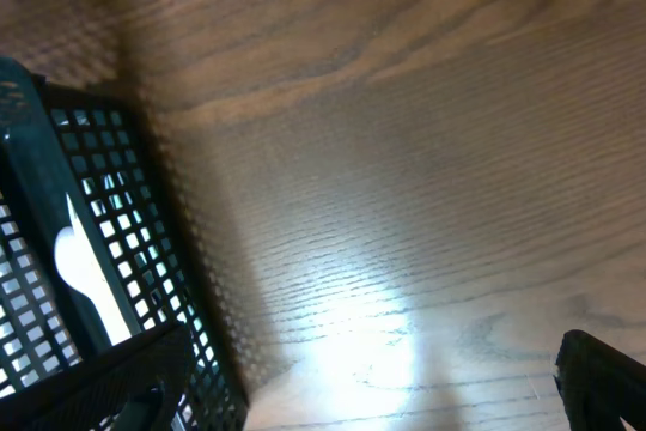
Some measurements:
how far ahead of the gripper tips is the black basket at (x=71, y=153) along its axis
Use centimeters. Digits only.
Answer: 11.5
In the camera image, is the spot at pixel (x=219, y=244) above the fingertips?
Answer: yes
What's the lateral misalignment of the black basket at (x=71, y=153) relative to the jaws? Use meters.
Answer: 0.152 to the left
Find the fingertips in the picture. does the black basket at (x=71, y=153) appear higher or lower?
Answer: higher
